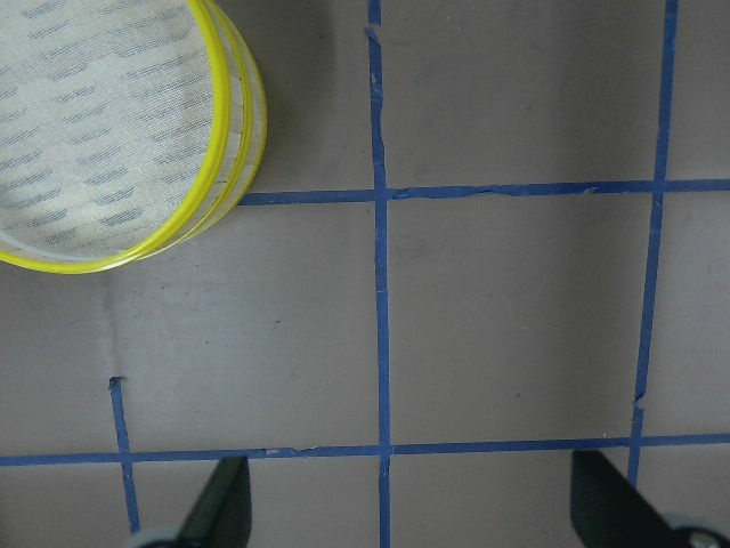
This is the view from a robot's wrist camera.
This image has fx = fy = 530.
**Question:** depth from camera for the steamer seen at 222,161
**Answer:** I'd say 0.341 metres.

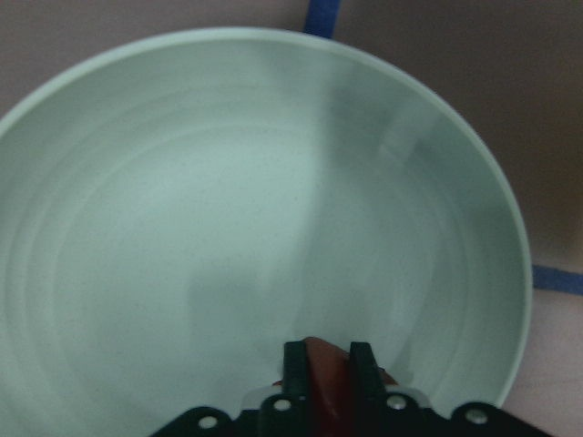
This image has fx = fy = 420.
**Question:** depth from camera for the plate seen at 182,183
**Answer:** I'd say 0.158 metres.

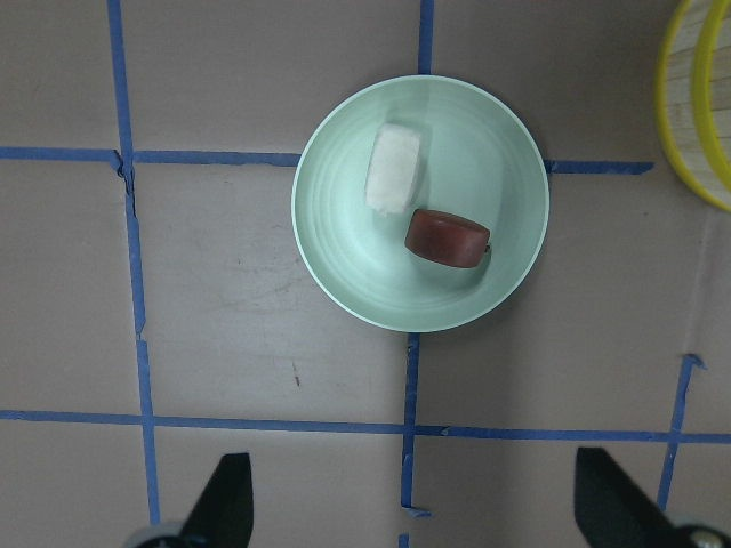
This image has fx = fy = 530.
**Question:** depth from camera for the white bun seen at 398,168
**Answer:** I'd say 0.391 metres.

